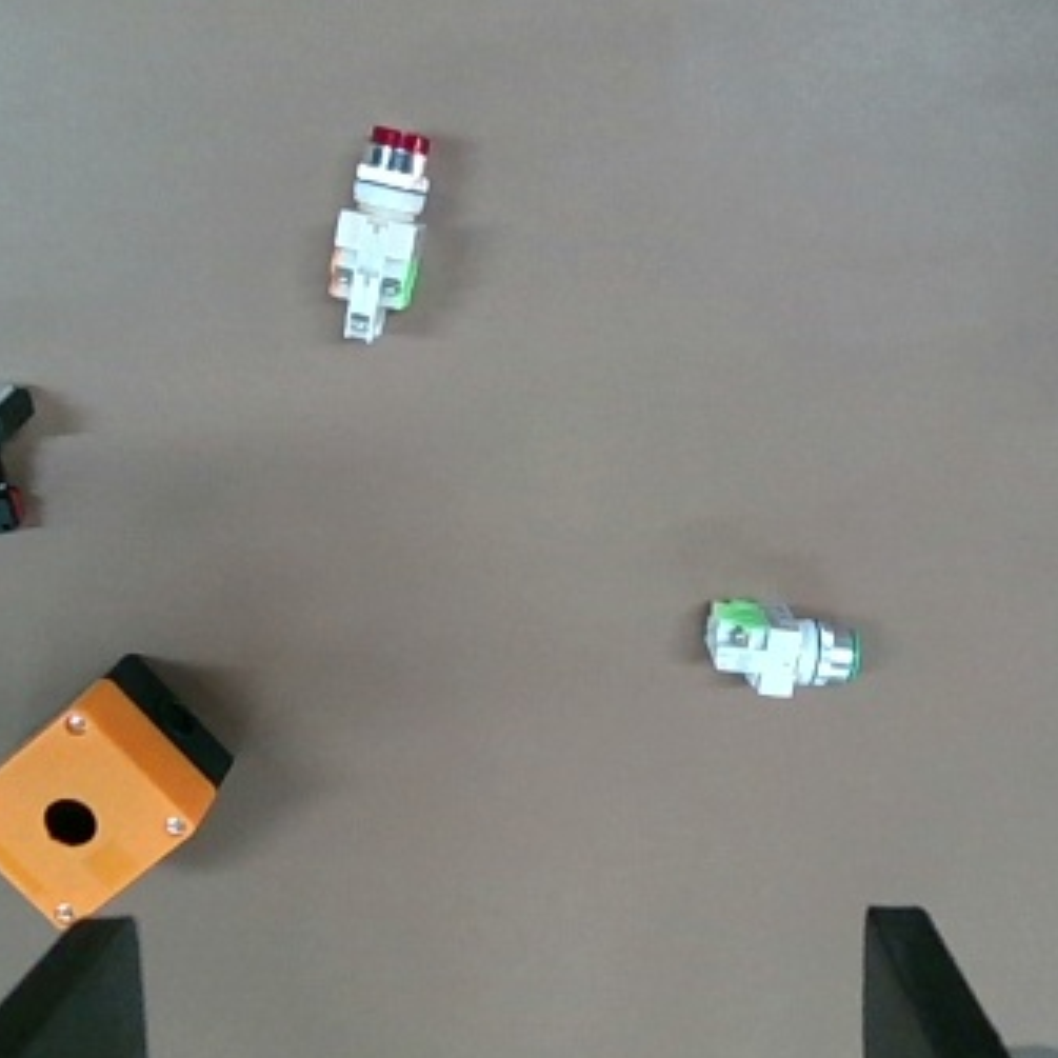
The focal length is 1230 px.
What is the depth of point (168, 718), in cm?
53.5
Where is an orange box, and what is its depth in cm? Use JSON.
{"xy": [118, 778], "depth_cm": 49.0}
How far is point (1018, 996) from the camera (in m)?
0.595
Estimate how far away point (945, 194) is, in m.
0.504
